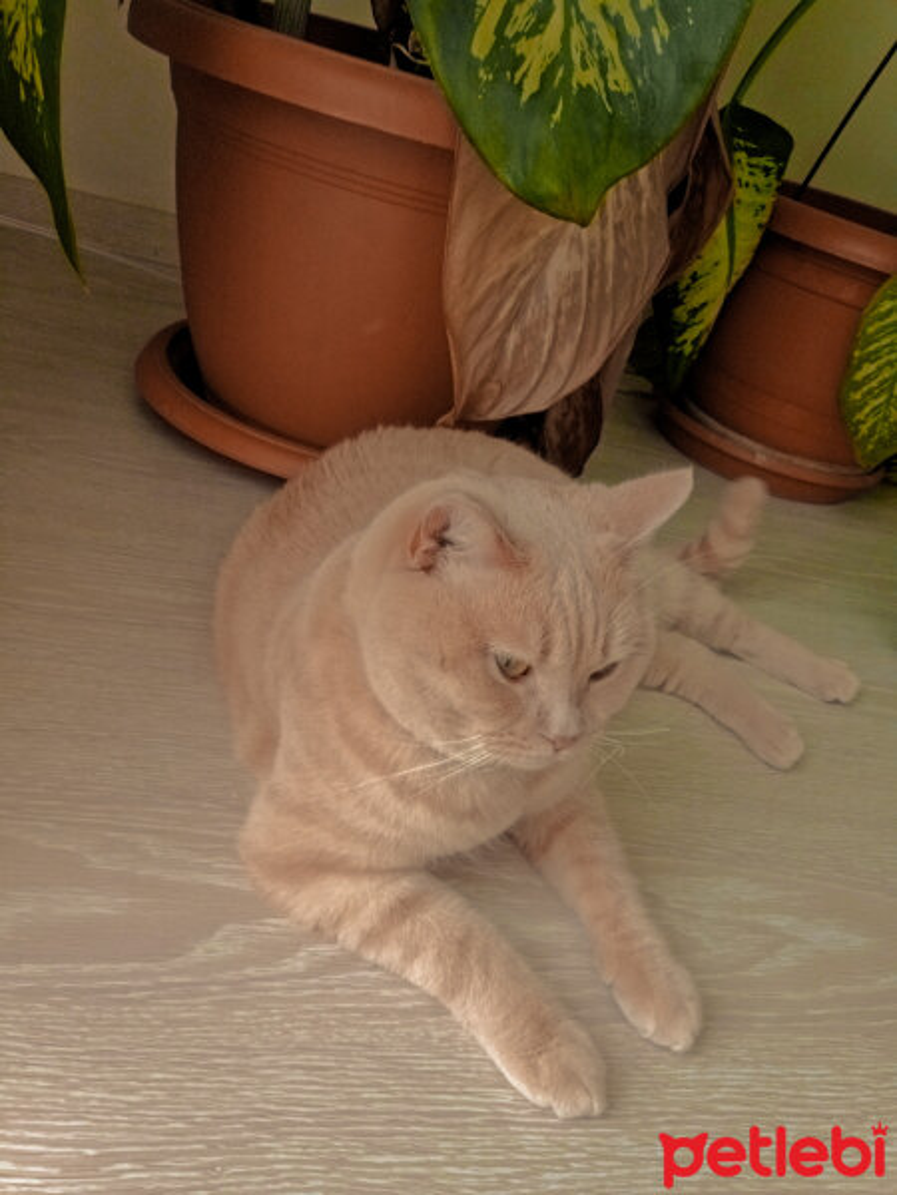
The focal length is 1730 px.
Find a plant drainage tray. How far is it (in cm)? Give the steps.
Location: (208, 413)
Edges: (140, 353), (290, 477)
Size in pixels = √((290 - 140)² + (477 - 353)²) = 195 px
Actual size ≈ 14.7 cm
Depth = focal length × actual size / size in pixels = 1730 × 14.7 / 195 = 130.4 cm
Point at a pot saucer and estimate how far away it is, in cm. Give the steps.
Location: (760, 459)
Edges: (660, 423), (870, 488)
Size in pixels = √((870 - 660)² + (488 - 423)²) = 220 px
Actual size ≈ 19.7 cm
Depth = focal length × actual size / size in pixels = 1730 × 19.7 / 220 = 154.9 cm
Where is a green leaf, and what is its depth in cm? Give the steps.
Location: (726, 239)
Edges: (668, 385), (772, 120)
Size in pixels = √((772 - 668)² + (385 - 120)²) = 285 px
Actual size ≈ 23.3 cm
Depth = focal length × actual size / size in pixels = 1730 × 23.3 / 285 = 141.4 cm
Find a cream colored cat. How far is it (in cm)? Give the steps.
Location: (479, 716)
Edges: (437, 435), (539, 1104)
Size in pixels = √((539 - 437)² + (1104 - 435)²) = 677 px
Actual size ≈ 37.1 cm
Depth = focal length × actual size / size in pixels = 1730 × 37.1 / 677 = 94.8 cm
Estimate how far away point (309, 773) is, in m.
0.954
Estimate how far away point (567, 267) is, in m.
1.121
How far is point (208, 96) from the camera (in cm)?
118.1
